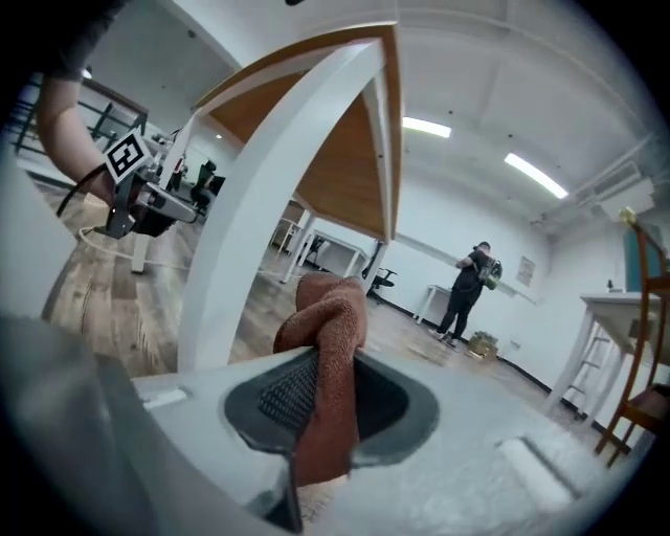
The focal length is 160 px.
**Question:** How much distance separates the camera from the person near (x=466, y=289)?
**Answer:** It's roughly 189.8 cm from the lens.

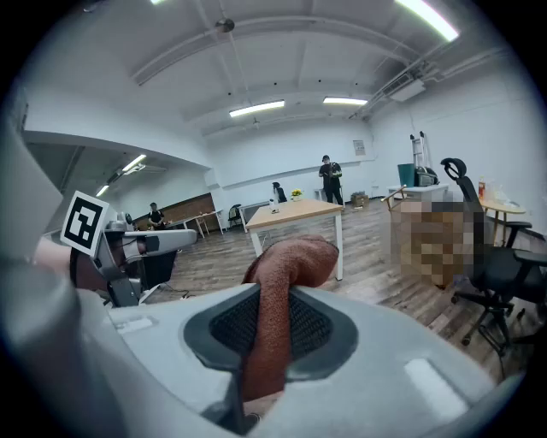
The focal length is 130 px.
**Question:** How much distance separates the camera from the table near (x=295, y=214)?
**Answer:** It's roughly 102.7 cm from the lens.

